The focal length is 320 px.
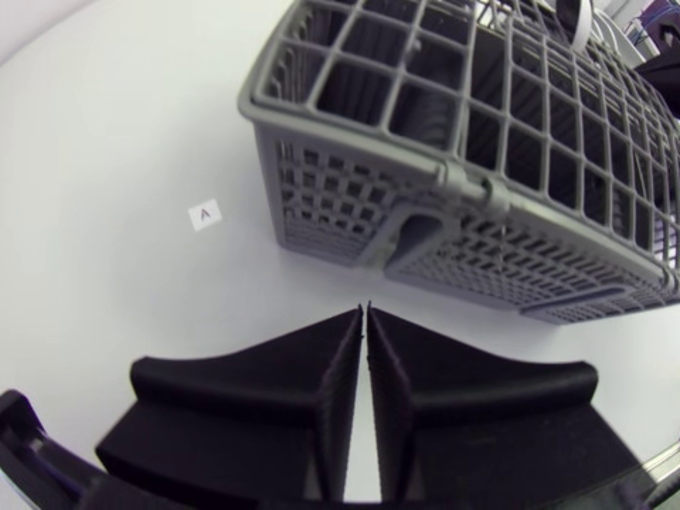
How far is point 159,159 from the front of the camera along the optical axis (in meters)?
0.181

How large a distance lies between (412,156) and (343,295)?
0.120m

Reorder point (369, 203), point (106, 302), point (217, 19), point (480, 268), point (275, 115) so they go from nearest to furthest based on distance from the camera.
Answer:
point (275, 115) < point (369, 203) < point (480, 268) < point (106, 302) < point (217, 19)

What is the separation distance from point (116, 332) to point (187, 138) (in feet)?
0.431

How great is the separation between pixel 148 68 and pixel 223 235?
0.558 feet

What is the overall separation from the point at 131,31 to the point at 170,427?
1.133ft

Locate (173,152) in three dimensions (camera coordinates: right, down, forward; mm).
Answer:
(-111, -65, 184)

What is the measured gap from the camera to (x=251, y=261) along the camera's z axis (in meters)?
0.175

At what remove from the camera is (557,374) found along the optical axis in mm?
38

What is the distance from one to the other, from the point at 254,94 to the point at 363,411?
16.0 centimetres

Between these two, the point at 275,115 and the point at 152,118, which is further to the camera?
the point at 152,118

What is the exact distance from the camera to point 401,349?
65 mm

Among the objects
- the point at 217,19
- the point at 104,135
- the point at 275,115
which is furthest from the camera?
the point at 217,19

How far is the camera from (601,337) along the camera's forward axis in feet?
0.638

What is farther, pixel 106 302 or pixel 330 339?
pixel 106 302

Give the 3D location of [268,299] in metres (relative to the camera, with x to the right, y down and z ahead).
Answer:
(-0.039, 0.025, 0.171)

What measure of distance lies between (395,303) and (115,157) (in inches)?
8.30

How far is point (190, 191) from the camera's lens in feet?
0.588

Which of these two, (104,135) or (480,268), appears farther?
(104,135)

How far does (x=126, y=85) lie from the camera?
0.192m

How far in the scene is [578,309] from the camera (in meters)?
0.147

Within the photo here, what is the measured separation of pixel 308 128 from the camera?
2.56 inches

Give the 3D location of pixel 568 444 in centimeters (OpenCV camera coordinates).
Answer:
(3.2, 2.8, 3.1)
